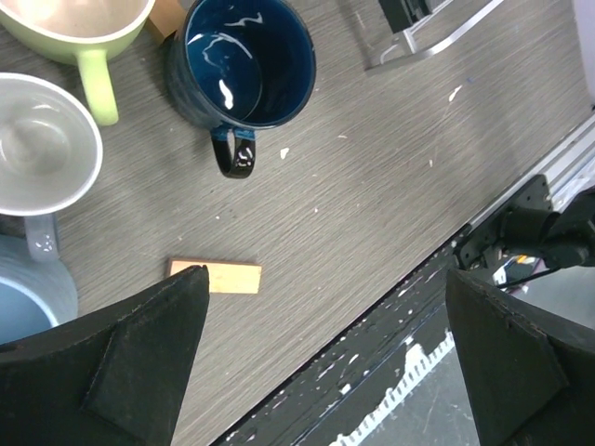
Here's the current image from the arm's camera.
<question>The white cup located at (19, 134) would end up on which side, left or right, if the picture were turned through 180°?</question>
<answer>right</answer>
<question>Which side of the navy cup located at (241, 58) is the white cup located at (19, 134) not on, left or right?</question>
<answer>right</answer>
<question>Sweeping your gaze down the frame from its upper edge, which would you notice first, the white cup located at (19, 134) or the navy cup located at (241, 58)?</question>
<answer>the navy cup</answer>
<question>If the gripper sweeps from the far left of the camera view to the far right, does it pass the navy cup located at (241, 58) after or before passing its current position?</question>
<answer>before</answer>
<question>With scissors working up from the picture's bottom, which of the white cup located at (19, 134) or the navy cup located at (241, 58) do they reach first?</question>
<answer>the white cup</answer>
